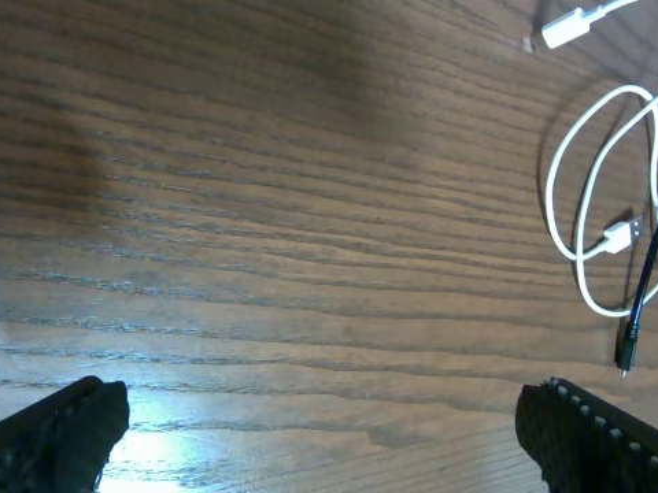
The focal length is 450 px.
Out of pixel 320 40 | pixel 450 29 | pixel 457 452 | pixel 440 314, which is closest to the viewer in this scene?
pixel 320 40

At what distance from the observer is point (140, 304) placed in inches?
5.54

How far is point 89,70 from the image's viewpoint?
123mm

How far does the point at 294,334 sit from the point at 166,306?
48 mm

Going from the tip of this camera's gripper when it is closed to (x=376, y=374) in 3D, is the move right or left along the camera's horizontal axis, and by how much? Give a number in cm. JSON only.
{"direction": "right", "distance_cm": 2.2}

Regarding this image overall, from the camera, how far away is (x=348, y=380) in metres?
0.18

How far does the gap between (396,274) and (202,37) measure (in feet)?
0.37

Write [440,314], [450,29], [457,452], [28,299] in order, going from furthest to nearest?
[457,452], [440,314], [450,29], [28,299]

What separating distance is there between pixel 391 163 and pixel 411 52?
0.04 metres

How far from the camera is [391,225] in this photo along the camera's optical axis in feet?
0.59

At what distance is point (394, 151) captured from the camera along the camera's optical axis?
17.5 centimetres

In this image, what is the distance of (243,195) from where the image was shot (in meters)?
0.15

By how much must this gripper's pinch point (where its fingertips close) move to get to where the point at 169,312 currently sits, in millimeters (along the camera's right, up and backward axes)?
(-50, 12, -50)

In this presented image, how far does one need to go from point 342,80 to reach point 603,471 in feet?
0.45

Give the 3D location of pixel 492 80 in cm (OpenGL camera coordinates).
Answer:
(7.1, 7.2, -19.2)

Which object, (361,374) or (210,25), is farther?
(361,374)

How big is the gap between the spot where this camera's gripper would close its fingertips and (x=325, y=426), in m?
0.10

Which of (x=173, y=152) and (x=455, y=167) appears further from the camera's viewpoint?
(x=455, y=167)

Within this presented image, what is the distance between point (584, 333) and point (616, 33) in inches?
6.39

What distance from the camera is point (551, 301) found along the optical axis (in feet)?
0.78

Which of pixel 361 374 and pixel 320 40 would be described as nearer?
pixel 320 40

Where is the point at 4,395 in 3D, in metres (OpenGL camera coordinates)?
(-0.094, -0.043, -0.127)

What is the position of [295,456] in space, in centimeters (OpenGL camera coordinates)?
(-1.4, -8.5, -17.9)

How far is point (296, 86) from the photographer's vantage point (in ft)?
0.50

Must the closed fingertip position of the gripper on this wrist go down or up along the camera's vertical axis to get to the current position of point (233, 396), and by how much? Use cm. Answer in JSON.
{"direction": "down", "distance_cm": 2.1}

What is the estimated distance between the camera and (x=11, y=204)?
120 millimetres

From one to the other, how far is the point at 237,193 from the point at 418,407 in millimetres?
130
